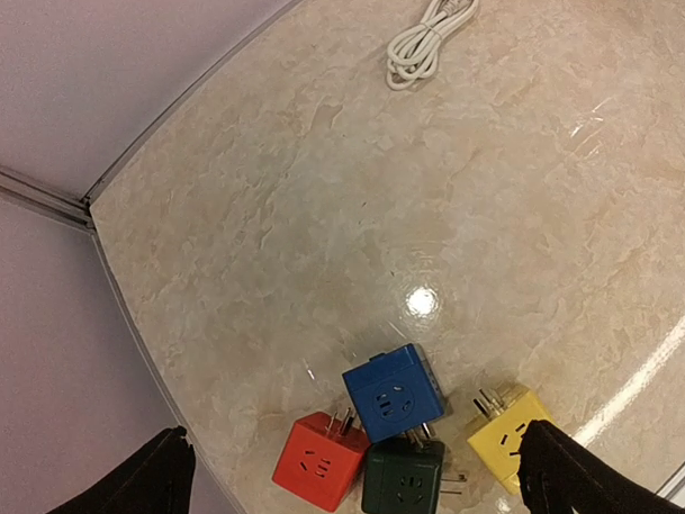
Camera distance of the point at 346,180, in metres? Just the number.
0.391
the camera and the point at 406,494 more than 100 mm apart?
Yes
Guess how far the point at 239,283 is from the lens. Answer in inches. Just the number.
15.8
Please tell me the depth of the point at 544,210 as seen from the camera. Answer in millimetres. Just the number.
326
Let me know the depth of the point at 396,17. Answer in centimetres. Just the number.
42.4
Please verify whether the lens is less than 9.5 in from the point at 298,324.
No
